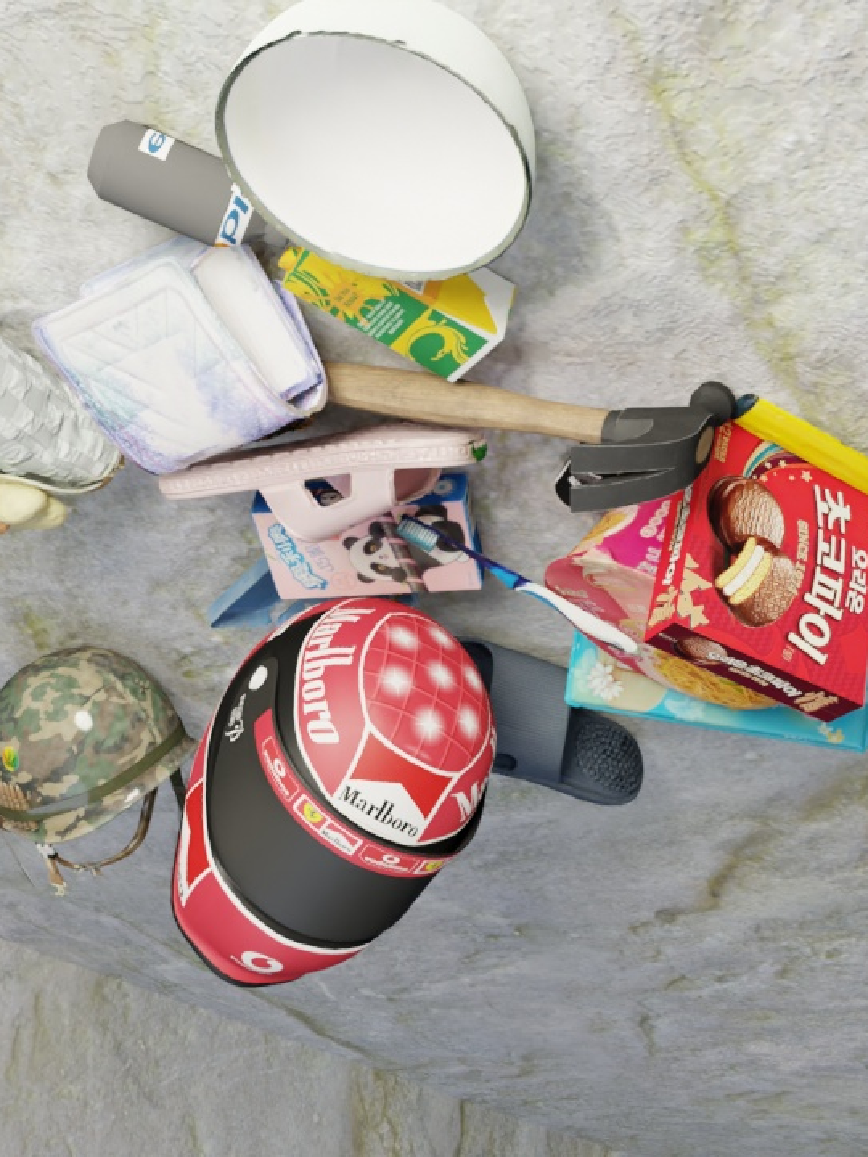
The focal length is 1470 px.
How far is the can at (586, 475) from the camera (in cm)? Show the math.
Opposite edges: (582, 445), (582, 511)
Physical size ≈ 4.3 cm
Size in the image = 511 - 445 = 66 px
Depth = focal length · physical size / size in the image = 1470 · 4.3 / 66 = 95.8 cm
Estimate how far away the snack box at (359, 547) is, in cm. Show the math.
Opposite edges: (263, 553), (476, 528)
Physical size ≈ 15.3 cm
Size in the image = √((476 - 263)² + (553 - 528)²) = 214 px
Depth = focal length · physical size / size in the image = 1470 · 15.3 / 214 = 105.1 cm
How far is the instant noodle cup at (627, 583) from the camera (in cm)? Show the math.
Opposite edges: (623, 506), (737, 710)
Physical size ≈ 15.7 cm
Size in the image = √((737 - 623)² + (710 - 506)²) = 234 px
Depth = focal length · physical size / size in the image = 1470 · 15.7 / 234 = 98.6 cm
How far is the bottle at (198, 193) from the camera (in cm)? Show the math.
Opposite edges: (90, 158), (286, 243)
Physical size ≈ 11.6 cm
Size in the image = √((286 - 90)² + (243 - 158)²) = 214 px
Depth = focal length · physical size / size in the image = 1470 · 11.6 / 214 = 79.7 cm
